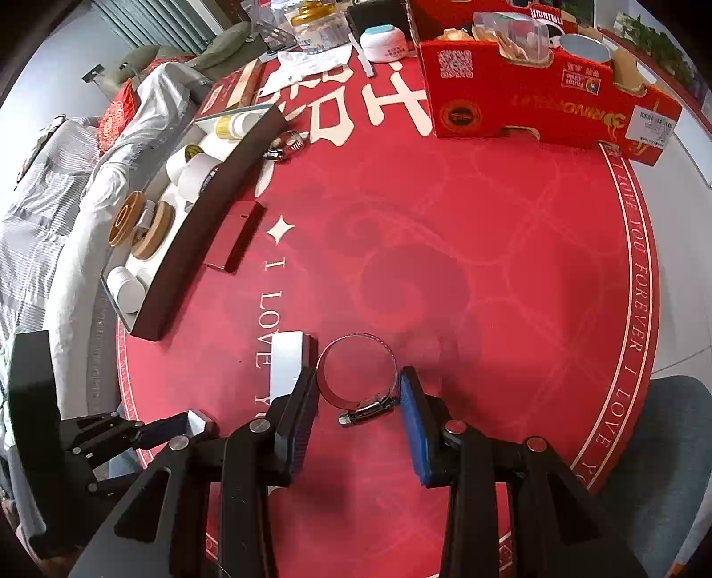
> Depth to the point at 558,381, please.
120 millimetres
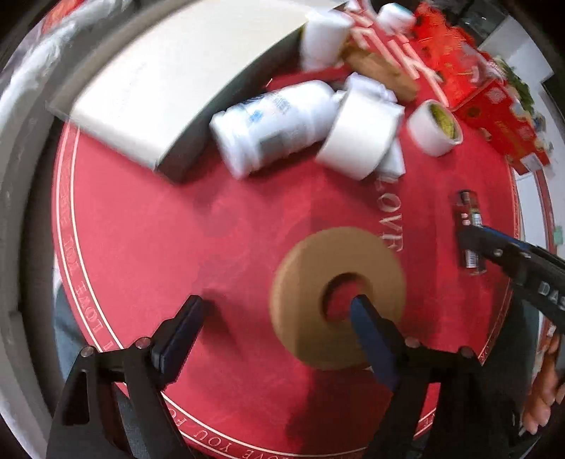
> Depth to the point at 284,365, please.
87 millimetres
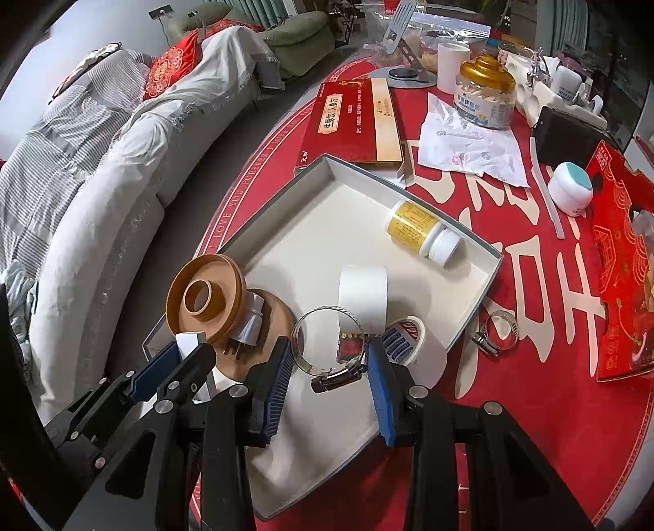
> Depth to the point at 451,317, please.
190 millimetres
